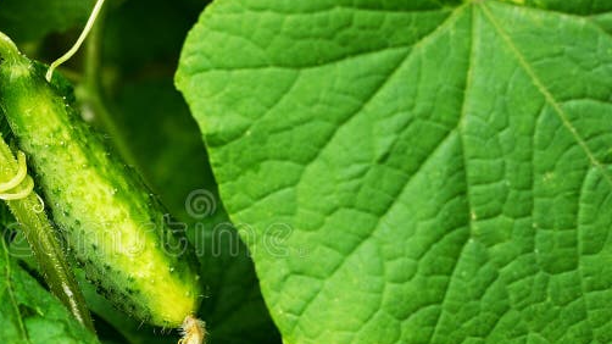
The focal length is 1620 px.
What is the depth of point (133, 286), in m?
0.407
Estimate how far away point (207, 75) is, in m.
0.407
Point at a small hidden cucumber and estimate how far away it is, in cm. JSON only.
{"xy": [100, 204], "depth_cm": 40.6}
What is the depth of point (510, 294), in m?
0.407
